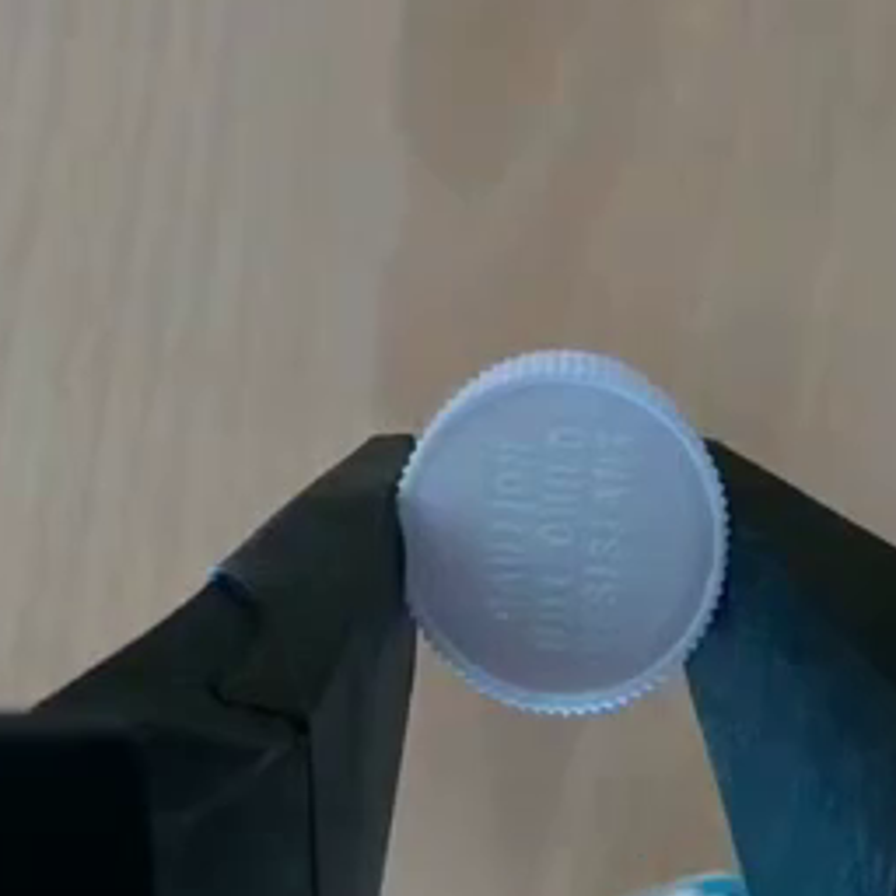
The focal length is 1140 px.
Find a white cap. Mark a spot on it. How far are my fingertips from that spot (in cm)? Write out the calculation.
Where the fingertips would meet: at (565, 495), depth ≈ 11.0 cm
White cap: at (558, 491), depth ≈ 9.0 cm
Forward = object depth - fingertip depth = 9.0 - 11.0 = -2.0 cm
Right of the fingertips ≈ -0.2 cm
Down from the fingertips ≈ -0.4 cm
Total distance = sqrt(forward^2 + right^2 + down^2) = sqrt((-2.0)^2 + (-0.2)^2 + (-0.4)^2) = 2.0 cm
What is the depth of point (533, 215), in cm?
16.5
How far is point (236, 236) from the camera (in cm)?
17.3
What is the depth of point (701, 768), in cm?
15.2
